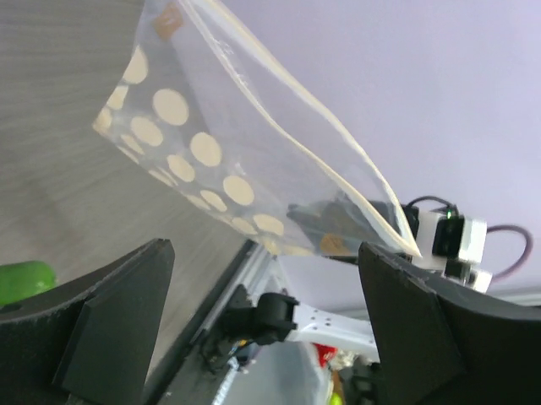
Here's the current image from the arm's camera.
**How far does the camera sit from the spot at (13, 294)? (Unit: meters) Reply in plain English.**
Along the camera's viewing axis, the spot at (13, 294) is 0.214 meters out.

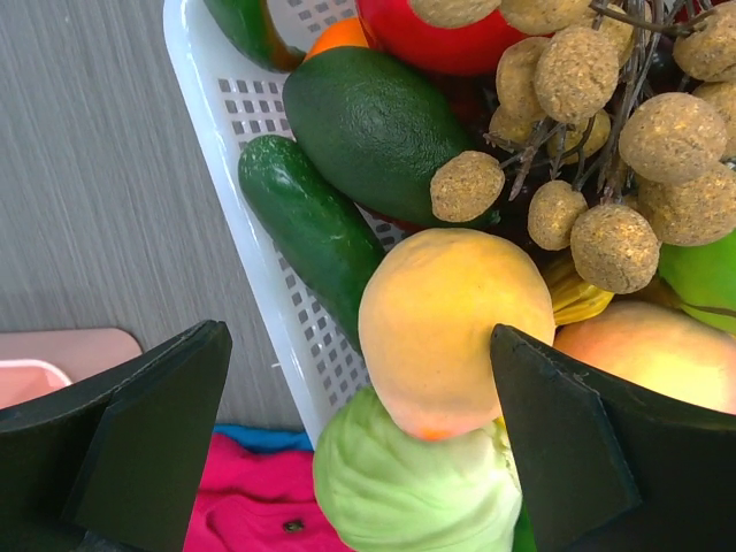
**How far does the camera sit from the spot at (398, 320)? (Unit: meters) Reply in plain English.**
Along the camera's viewing axis, the spot at (398, 320) is 0.157 meters out.

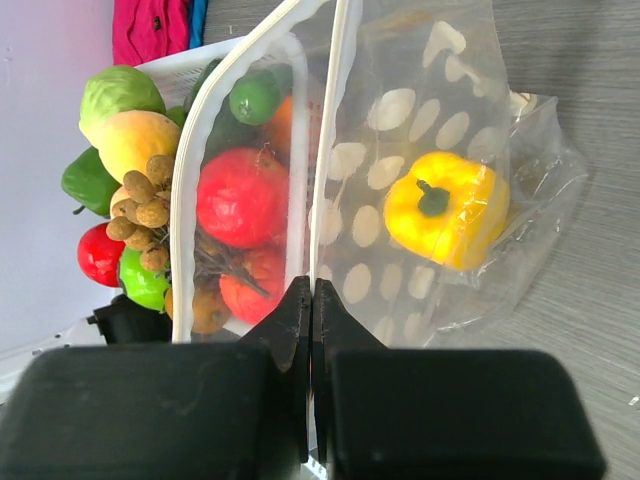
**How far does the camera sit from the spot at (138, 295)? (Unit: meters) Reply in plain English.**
Along the camera's viewing axis, the spot at (138, 295) is 0.384 meters out.

